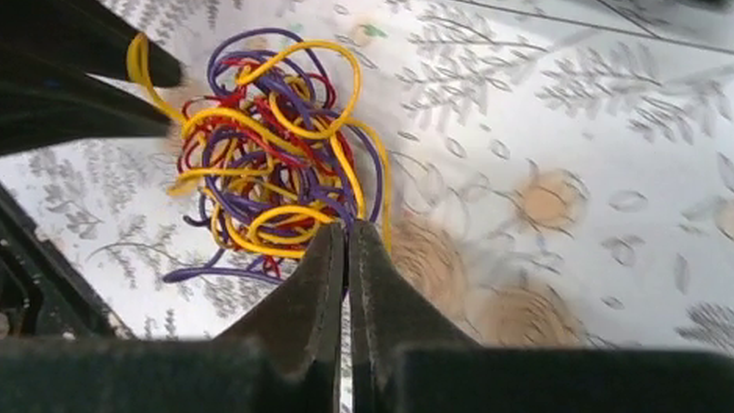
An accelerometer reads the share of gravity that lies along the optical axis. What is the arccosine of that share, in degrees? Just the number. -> 38
